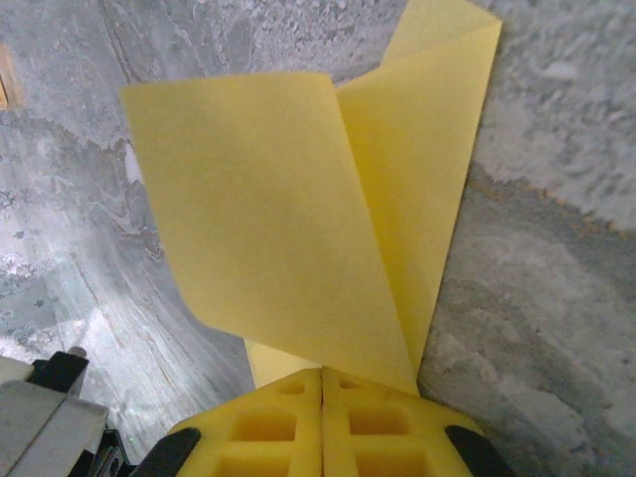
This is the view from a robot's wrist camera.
Tell me the distance from the viewpoint to the spot at [553, 62].
Answer: 4.6 centimeters
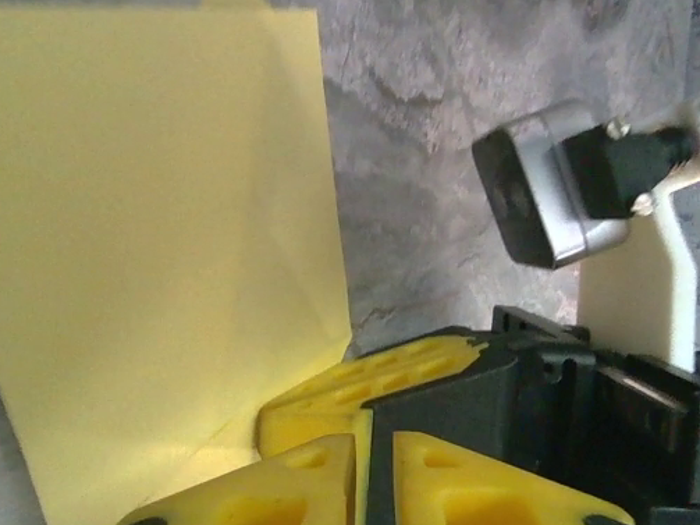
Tell me the distance from the viewpoint to the spot at [391, 148].
Answer: 17.8 centimeters
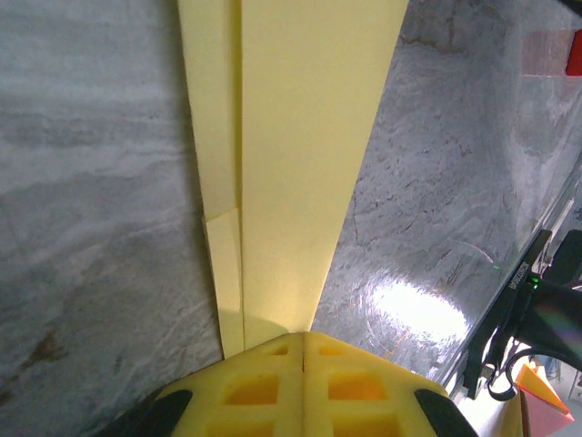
Tell me the distance from the viewpoint to the spot at [255, 253].
Answer: 7.3 centimeters
